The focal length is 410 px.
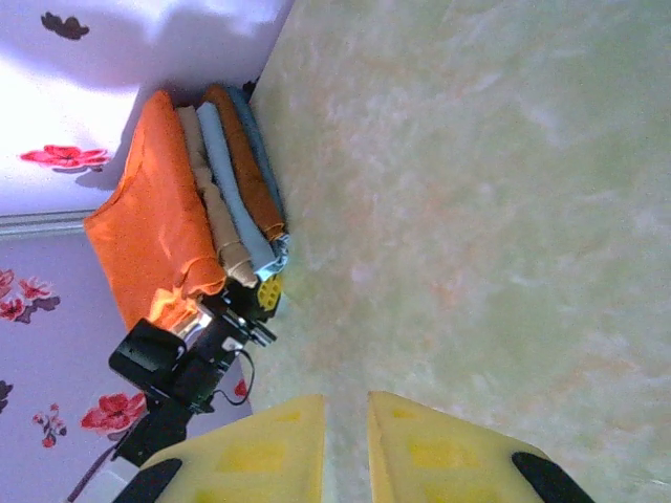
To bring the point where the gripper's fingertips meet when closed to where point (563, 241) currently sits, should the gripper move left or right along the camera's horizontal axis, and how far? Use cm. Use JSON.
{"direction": "right", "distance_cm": 12.7}

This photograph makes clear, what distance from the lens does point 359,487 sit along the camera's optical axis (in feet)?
1.540

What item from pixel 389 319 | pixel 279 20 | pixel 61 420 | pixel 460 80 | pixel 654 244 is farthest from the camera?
pixel 61 420

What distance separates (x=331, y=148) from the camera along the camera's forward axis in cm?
42.3

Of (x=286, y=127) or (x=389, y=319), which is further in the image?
(x=286, y=127)

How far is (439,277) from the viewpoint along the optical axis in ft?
1.047

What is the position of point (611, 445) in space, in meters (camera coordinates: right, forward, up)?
(0.152, 0.224, -0.108)

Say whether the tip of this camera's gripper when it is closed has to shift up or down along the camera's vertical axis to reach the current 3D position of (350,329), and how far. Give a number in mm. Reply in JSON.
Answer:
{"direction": "down", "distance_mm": 47}

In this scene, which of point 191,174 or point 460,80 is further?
point 191,174

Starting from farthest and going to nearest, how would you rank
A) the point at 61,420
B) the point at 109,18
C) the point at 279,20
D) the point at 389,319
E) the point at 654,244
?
the point at 61,420
the point at 279,20
the point at 109,18
the point at 389,319
the point at 654,244

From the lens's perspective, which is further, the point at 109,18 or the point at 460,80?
the point at 109,18

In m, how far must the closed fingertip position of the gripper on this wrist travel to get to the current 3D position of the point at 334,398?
0.419

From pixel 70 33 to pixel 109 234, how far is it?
308 millimetres

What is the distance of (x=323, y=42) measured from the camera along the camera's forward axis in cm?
41.0

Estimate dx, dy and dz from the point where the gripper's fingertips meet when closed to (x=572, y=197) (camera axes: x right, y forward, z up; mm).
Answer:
(129, 132, 67)

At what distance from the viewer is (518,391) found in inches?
10.65

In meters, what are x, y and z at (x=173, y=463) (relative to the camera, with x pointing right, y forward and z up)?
(-0.026, 0.063, -0.033)

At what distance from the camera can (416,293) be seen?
344mm

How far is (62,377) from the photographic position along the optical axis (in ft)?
2.364

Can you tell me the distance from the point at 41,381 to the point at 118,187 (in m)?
0.375

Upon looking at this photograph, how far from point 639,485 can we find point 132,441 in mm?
449

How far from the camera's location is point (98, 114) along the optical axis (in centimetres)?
56.8

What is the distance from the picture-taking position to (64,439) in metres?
0.692

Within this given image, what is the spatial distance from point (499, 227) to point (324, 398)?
0.340 m

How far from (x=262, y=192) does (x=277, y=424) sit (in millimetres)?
465

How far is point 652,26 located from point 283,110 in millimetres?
389

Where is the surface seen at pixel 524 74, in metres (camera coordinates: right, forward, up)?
(0.110, 0.239, 0.105)
